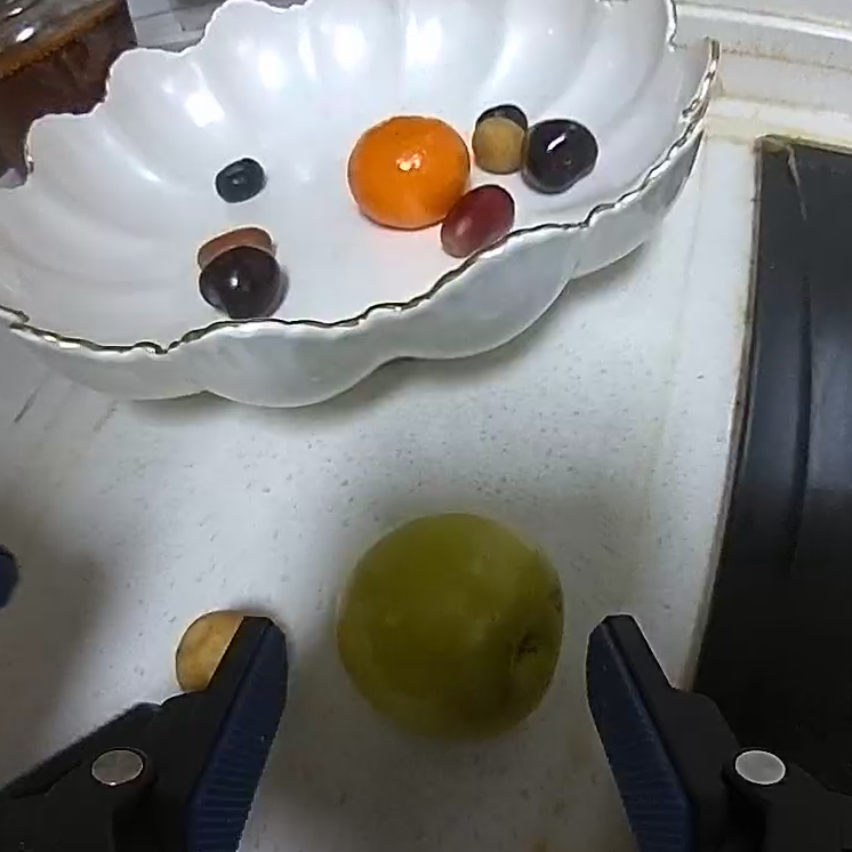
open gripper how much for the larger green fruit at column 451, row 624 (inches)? roughly 1.8 inches
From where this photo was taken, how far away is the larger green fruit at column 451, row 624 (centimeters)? roughly 12.5 centimeters
